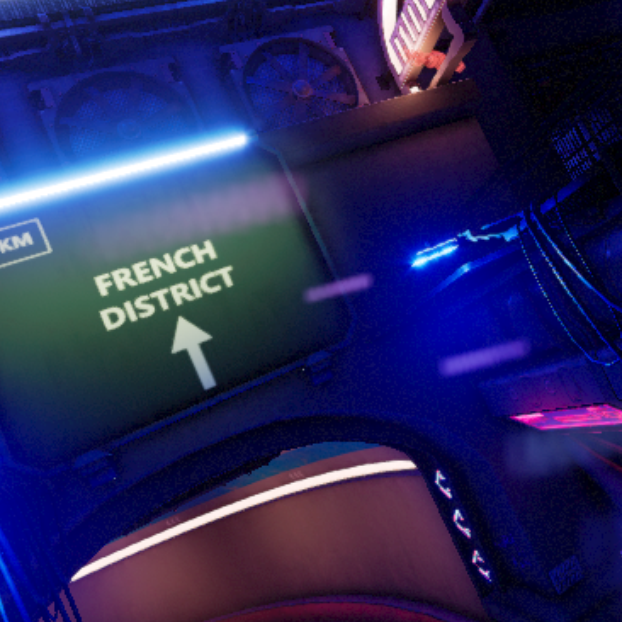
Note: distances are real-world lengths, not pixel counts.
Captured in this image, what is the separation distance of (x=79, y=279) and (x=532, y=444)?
11.8 meters

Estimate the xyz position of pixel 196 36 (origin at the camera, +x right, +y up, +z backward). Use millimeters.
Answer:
(-3408, 8622, -18093)

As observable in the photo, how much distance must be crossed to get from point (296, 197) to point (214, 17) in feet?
25.6

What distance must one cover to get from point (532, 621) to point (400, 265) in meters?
10.2

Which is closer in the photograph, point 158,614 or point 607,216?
point 607,216

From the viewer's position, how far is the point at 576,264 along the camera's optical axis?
17.9 ft

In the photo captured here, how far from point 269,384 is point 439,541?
41.5 ft

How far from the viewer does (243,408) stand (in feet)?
43.3

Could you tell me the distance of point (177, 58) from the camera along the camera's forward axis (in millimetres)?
18549

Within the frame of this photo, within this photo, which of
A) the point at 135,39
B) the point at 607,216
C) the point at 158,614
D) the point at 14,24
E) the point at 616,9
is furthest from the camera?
the point at 158,614

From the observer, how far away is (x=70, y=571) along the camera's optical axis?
9833 millimetres

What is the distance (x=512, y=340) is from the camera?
1184 cm

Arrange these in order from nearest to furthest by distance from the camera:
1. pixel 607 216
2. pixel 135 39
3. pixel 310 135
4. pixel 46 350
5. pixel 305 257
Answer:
1. pixel 607 216
2. pixel 46 350
3. pixel 305 257
4. pixel 310 135
5. pixel 135 39

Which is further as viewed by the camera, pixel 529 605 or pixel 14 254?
pixel 529 605

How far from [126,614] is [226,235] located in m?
41.3

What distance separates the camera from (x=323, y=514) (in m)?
30.8

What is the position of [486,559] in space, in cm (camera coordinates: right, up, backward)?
(537, -755, -1568)

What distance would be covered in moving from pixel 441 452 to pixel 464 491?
140 centimetres

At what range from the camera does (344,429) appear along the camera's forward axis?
1594cm

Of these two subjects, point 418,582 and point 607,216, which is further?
point 418,582

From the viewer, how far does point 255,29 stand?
61.2 ft

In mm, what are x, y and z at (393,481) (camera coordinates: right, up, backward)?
(3724, -7457, -23297)

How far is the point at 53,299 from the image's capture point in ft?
41.3
